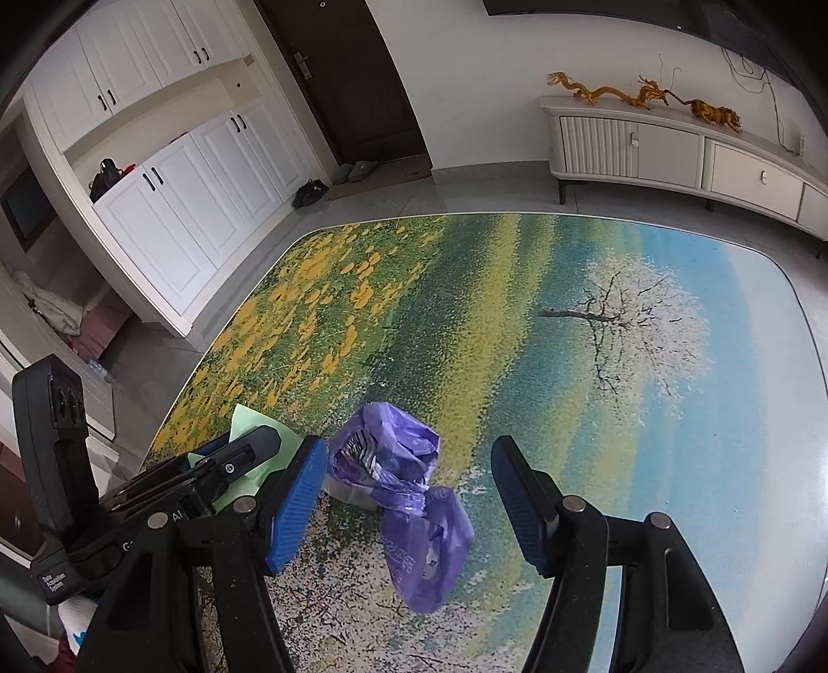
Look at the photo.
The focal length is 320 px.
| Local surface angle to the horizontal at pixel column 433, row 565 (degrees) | 30 |
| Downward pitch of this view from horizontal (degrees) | 45 |
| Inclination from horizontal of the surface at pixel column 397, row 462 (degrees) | 50 |
